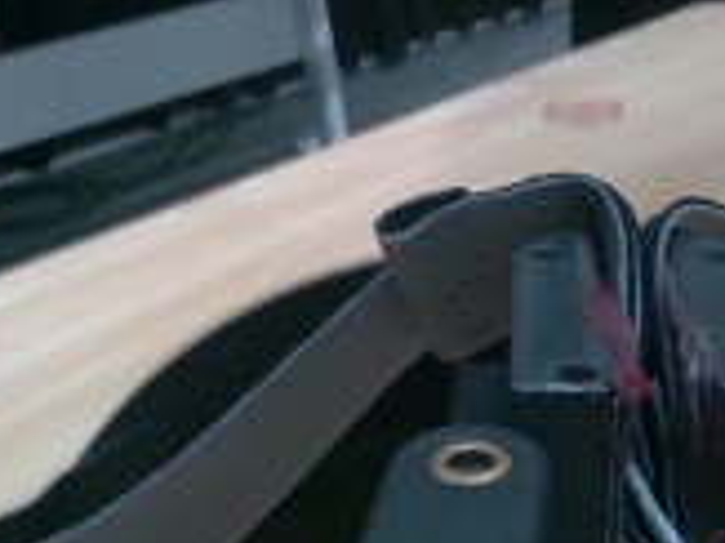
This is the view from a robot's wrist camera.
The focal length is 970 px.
Q1. Which one is farther, camera-wise: point x=68, y=104 or point x=544, y=33? Return JSON.
A1. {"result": "point x=544, y=33"}

Q2. Give me the range from the camera to point x=162, y=171. [meters] Return JSON.
A2. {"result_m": 2.18}

Q3. So how far away from us is point x=700, y=536 in this picture (meters)? Return JSON.
A3. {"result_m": 0.08}

Q4. Distance between point x=544, y=33 and point x=68, y=104 please
[meters] Return JSON.
A4. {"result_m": 1.45}

